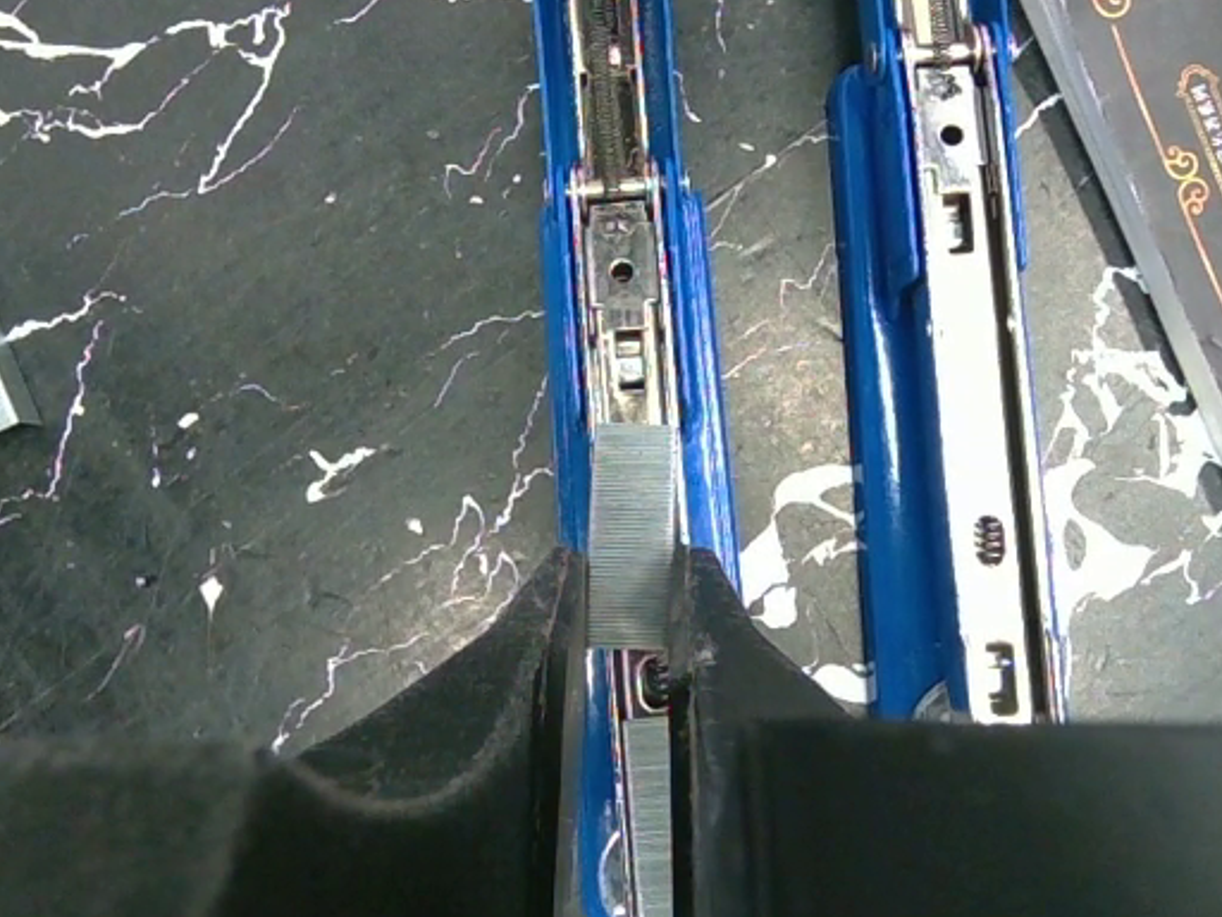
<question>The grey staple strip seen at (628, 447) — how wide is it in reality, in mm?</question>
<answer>13 millimeters</answer>
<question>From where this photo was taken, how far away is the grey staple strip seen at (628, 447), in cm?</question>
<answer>Estimated at 15.1 centimeters.</answer>
